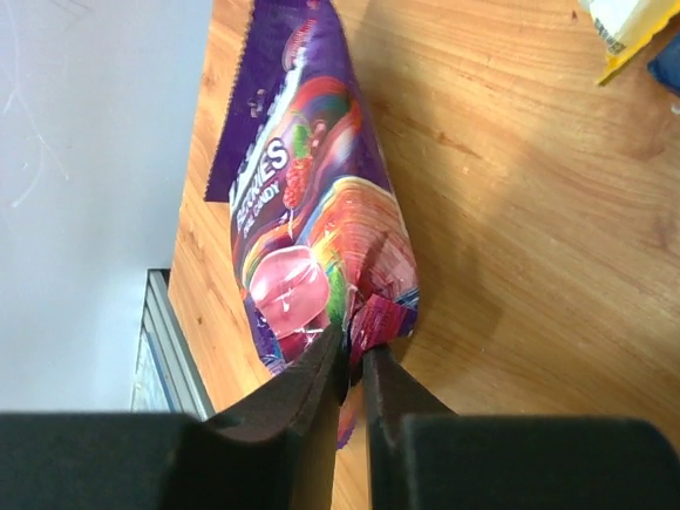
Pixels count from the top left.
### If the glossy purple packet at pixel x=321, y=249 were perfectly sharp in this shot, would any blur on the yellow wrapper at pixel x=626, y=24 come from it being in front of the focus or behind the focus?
In front of the focus.

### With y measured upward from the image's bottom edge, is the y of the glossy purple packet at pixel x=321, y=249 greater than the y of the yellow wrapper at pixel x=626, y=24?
No.

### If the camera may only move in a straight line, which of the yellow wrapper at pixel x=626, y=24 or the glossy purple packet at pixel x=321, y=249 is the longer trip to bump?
The glossy purple packet.

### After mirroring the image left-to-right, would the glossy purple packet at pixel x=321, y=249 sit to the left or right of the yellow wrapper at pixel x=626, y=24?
Right.

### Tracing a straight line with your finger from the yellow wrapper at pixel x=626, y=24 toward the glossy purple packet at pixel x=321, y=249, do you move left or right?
Left.

